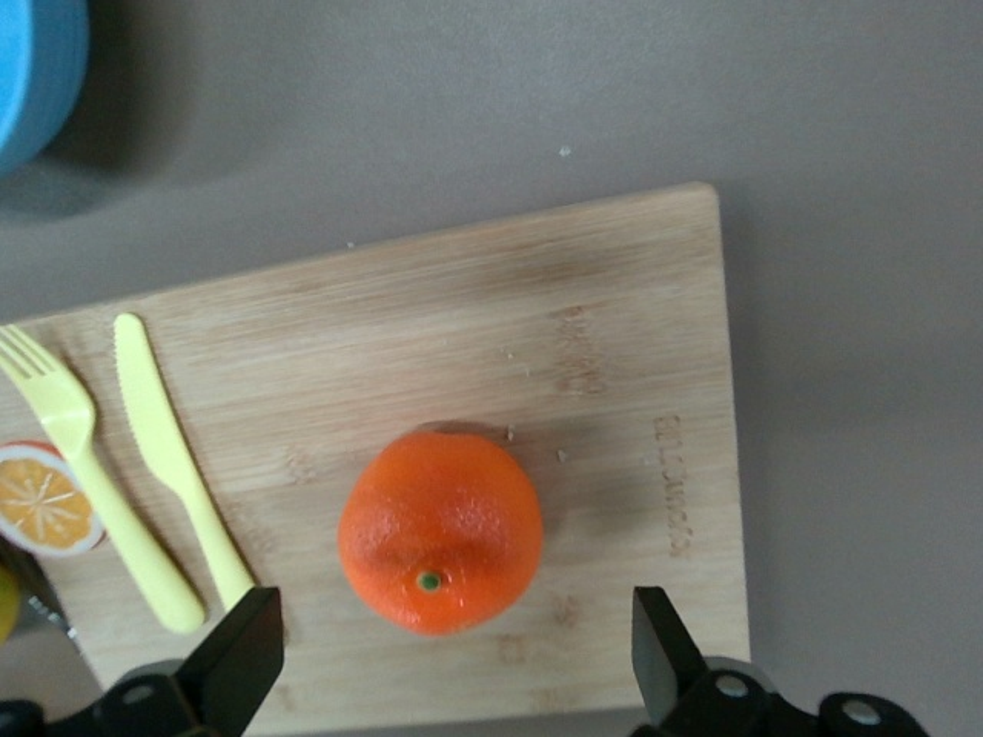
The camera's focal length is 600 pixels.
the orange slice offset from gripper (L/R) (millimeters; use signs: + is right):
-189
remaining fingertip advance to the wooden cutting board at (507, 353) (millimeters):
70
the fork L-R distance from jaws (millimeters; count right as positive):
-164
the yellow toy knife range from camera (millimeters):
251
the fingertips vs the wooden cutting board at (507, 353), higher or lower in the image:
lower
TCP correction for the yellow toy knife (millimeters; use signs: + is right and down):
-125, -20
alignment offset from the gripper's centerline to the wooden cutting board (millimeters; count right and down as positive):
+14, -64
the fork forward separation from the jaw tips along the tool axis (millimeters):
87
